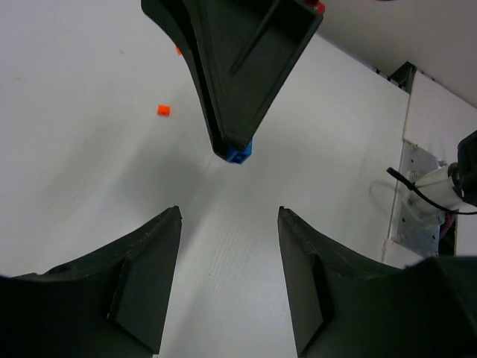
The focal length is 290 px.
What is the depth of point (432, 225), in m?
0.47
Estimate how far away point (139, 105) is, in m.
0.40
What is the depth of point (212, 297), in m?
0.34
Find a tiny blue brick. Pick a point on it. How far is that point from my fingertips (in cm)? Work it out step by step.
Where the fingertips would meet: at (228, 215), depth ≈ 14.9 cm
Tiny blue brick: at (235, 156), depth ≈ 14.4 cm
Ahead = object depth − fingertip depth = 14.4 − 14.9 = -0.5 cm
Right of the fingertips ≈ 0.4 cm
Down from the fingertips ≈ -3.0 cm
Total distance = √(ahead² + right² + down²) = √((-0.5)² + 0.4² + (-3.0)²) = 3.1 cm
